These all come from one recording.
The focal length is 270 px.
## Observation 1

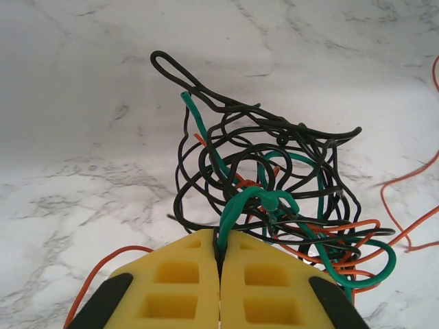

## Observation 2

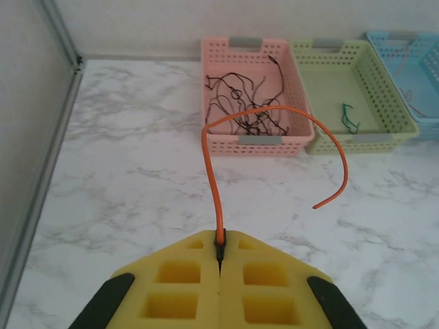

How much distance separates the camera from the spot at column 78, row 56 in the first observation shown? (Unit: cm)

The camera is 18.3 cm from the spot at column 78, row 56 in the first observation shown.

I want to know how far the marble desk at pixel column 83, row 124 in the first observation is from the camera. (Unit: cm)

The camera is 18.5 cm from the marble desk at pixel column 83, row 124 in the first observation.

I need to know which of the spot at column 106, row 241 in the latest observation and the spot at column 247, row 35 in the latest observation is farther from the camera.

Farther: the spot at column 247, row 35 in the latest observation

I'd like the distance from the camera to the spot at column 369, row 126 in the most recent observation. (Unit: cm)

Looks like 61.9 cm.

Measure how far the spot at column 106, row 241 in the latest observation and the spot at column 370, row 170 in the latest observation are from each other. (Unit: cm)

They're about 53.9 cm apart.

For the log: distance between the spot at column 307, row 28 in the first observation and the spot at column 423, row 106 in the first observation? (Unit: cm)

The distance is about 12.0 cm.

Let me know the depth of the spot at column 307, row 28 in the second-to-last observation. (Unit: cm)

Close to 20.8 cm.

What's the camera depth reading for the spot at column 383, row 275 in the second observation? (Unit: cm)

Maybe 45.8 cm.

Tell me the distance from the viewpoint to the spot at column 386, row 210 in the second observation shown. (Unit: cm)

51.9 cm.

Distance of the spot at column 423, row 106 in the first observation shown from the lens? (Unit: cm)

Its depth is about 22.6 cm.

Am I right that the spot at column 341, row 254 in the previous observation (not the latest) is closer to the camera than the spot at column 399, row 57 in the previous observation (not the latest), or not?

yes

